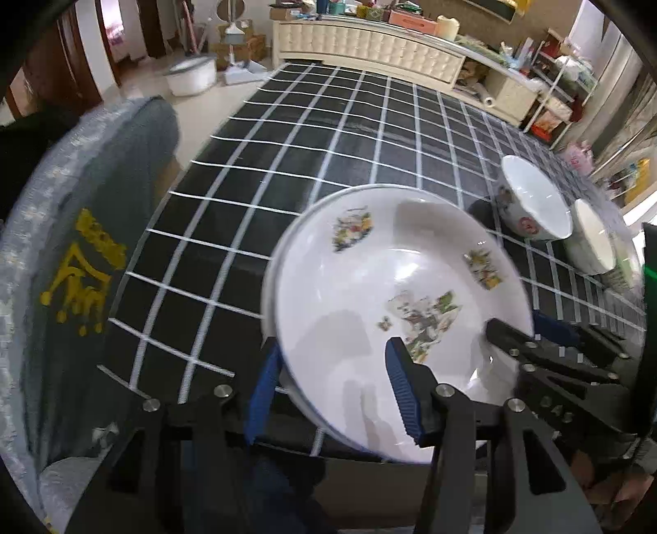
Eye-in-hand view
farthest of the point at (178, 386) and the point at (192, 118)	the point at (192, 118)
the point at (192, 118)–the point at (520, 299) distance	1372 millimetres
camera depth of the point at (352, 204)	161 millimetres
farthest of the point at (520, 299) and the point at (317, 175)	the point at (317, 175)
the point at (361, 150) z distance from camera	254 millimetres
the point at (299, 334) observed depth	127 millimetres
straight-line distance the point at (352, 204) to the point at (361, 150)	132 millimetres
distance from the point at (299, 334) to the point at (317, 175)	166 millimetres
